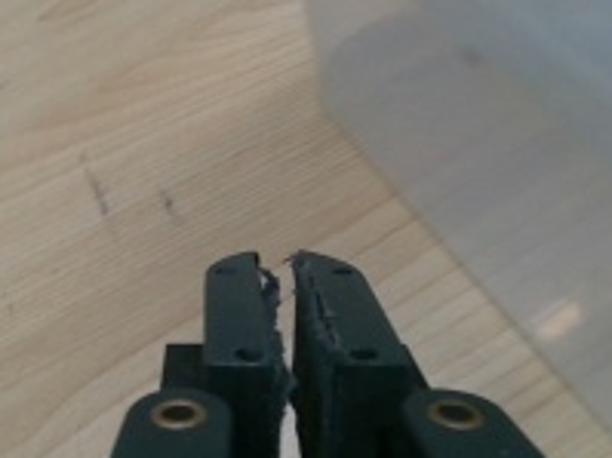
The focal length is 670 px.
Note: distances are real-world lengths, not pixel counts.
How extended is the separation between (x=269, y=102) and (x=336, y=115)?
26 millimetres

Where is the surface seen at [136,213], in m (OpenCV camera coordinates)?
(-0.058, -0.005, 0.221)

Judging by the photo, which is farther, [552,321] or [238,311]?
[552,321]

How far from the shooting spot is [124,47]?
26.0 cm

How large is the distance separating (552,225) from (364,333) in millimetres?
132

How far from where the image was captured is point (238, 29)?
0.26 m

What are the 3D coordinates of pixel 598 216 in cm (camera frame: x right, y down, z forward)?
(8.1, -0.3, 20.2)

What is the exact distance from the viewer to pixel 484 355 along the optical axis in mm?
186

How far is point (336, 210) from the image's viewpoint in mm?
213

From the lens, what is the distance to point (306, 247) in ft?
0.68

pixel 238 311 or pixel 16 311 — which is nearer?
pixel 238 311

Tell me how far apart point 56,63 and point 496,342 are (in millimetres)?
195

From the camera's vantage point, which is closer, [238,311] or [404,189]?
[238,311]

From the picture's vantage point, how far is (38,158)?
23.8cm

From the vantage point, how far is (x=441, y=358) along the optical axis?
0.19 meters

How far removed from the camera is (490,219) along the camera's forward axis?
0.20 meters

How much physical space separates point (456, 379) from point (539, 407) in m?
0.02
